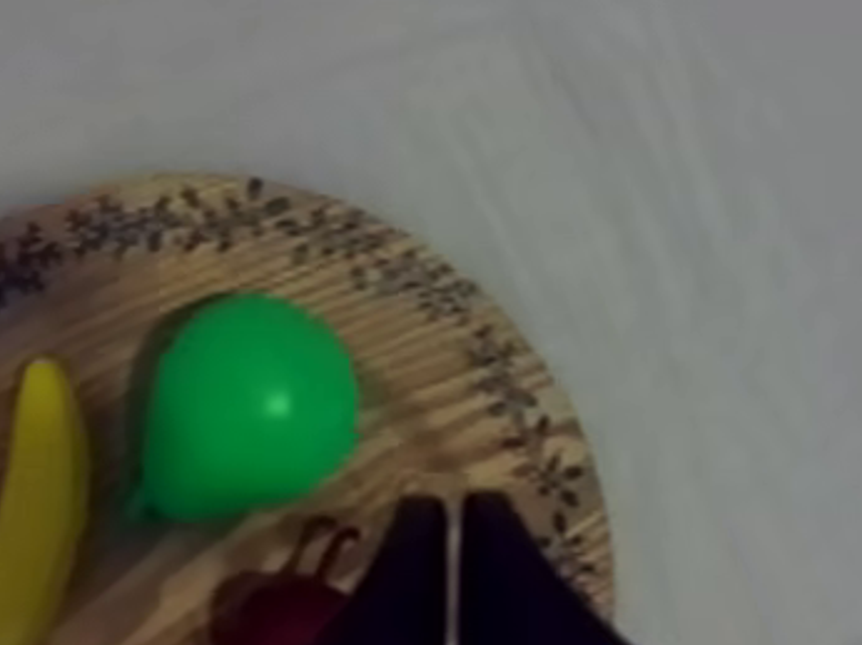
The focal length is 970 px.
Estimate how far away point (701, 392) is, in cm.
42.2
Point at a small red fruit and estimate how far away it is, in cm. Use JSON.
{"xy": [267, 626], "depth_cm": 31.9}
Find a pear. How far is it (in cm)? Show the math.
Location: (242, 404)
Edge pixels: (243, 511), (261, 295)
Span in pixels = sqrt((261 - 243)**2 + (511 - 295)**2) = 217 px
True span ~ 7.2 cm
Depth = focal length * true span / span in pixels = 970 * 7.2 / 217 = 32.2 cm
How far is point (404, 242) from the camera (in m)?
0.383
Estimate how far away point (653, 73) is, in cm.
43.4
